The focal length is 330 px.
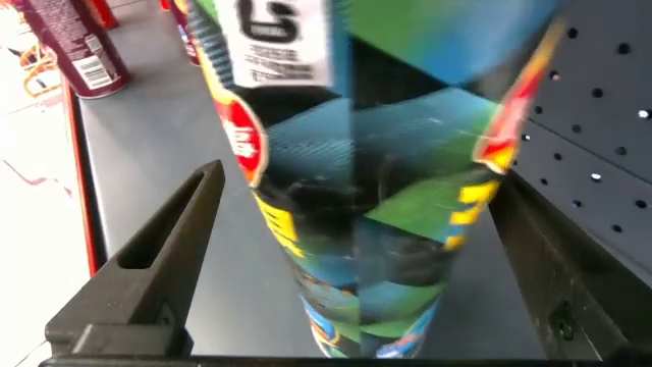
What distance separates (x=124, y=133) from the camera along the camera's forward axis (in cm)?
34.8

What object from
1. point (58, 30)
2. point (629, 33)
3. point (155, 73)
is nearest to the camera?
point (629, 33)

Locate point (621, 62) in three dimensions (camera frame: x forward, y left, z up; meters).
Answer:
(0.177, -0.158, 0.065)

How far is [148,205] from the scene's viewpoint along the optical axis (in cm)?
27.4

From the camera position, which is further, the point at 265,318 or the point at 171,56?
the point at 171,56

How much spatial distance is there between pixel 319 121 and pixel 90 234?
277 millimetres

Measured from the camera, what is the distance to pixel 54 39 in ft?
1.13

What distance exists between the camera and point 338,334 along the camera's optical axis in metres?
0.13

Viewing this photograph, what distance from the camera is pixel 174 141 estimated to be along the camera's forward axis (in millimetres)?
332

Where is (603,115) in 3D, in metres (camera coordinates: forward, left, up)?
(0.196, -0.163, 0.041)

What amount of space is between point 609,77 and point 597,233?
0.349 ft

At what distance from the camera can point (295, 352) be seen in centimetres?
19.0

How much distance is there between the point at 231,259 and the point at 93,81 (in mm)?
306

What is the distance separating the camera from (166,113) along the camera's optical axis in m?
0.37

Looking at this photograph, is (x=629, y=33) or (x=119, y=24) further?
(x=119, y=24)

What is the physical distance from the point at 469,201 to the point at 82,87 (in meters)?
0.46

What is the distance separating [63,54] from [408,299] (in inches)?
17.10

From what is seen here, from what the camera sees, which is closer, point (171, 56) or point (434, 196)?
point (434, 196)

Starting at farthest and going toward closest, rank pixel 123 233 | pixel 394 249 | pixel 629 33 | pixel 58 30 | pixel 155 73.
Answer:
pixel 155 73 > pixel 58 30 > pixel 123 233 > pixel 629 33 > pixel 394 249

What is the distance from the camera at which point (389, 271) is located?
0.302 feet

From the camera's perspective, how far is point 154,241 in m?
0.09

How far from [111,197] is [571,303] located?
12.50 inches

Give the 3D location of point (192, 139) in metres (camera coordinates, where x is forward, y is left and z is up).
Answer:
(0.332, 0.133, 0.046)
